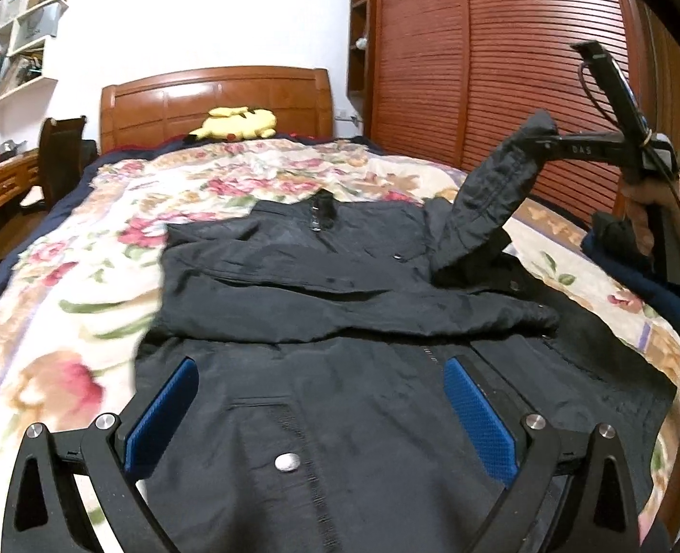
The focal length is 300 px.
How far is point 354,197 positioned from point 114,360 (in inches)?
22.93

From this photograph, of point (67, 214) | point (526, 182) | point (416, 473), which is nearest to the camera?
point (416, 473)

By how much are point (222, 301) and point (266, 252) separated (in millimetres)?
98

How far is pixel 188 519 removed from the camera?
0.366 ft

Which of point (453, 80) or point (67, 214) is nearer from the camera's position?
point (67, 214)

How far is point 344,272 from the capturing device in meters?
0.355

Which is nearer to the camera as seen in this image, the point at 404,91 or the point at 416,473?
the point at 416,473

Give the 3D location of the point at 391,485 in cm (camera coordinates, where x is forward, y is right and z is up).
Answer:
(14.8, 3.4, -12.8)

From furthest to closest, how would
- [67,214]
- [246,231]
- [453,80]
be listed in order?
[453,80] > [67,214] > [246,231]

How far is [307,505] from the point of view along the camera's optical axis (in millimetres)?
135

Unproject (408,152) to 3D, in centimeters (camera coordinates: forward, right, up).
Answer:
(124.9, 31.8, 56.4)

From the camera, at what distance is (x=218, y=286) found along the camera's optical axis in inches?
12.16

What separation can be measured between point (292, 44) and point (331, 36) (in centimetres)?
28.2

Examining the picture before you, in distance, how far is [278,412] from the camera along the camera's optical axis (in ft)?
0.638

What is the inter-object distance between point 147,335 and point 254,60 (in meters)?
1.759

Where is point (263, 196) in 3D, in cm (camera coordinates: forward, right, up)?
(65.9, -17.5, 18.6)

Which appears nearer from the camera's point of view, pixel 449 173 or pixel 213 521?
pixel 213 521

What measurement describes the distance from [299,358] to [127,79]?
70.99 inches

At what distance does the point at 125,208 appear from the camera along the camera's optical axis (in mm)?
567

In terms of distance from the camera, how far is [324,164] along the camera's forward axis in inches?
39.13

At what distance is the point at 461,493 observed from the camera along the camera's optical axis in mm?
138

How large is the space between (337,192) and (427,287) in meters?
0.425

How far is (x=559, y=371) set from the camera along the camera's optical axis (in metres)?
0.220
